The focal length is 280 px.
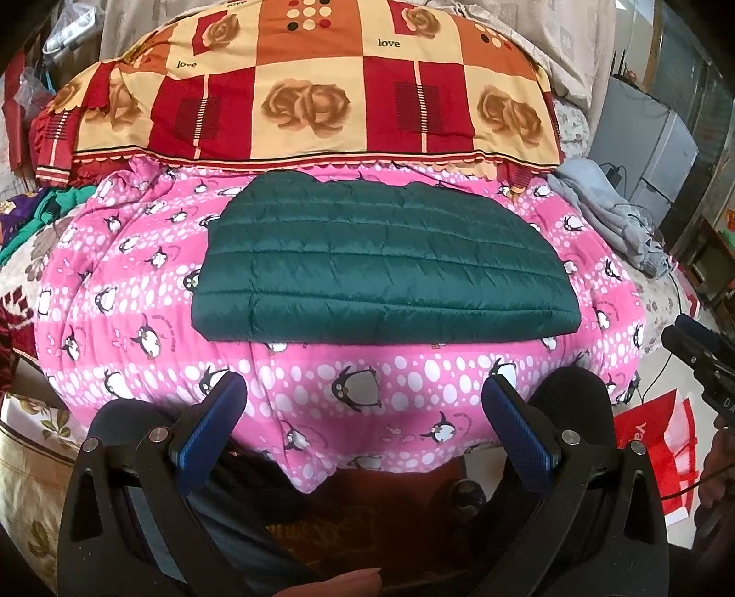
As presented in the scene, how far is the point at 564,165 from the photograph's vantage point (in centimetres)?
55.7

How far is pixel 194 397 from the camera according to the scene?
276 mm

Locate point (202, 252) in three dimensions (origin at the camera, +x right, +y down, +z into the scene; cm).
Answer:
(-23.3, -7.0, 36.0)

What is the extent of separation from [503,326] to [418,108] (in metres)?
0.57

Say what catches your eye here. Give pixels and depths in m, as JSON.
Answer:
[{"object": "pink penguin-print blanket", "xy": [359, 381], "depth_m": 0.305}, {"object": "folded green quilted jacket", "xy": [381, 267], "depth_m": 0.265}, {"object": "red-and-orange rose-patterned quilt", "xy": [317, 92], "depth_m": 0.528}]

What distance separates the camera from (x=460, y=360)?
1.065 feet

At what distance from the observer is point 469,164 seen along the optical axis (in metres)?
0.62

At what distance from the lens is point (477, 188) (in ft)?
2.09

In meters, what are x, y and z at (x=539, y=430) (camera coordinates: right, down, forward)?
(0.056, 0.041, 0.070)

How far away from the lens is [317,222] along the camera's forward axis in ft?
0.96

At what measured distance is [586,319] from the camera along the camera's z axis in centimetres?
37.9

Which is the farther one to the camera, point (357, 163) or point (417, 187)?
point (357, 163)

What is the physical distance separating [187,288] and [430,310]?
0.29 meters

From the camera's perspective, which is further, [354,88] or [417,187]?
[354,88]

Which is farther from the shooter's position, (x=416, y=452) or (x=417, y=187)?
(x=417, y=187)

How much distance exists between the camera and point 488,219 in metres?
0.36

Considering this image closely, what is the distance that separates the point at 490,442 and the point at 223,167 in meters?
0.78

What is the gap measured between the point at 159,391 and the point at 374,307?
277 mm
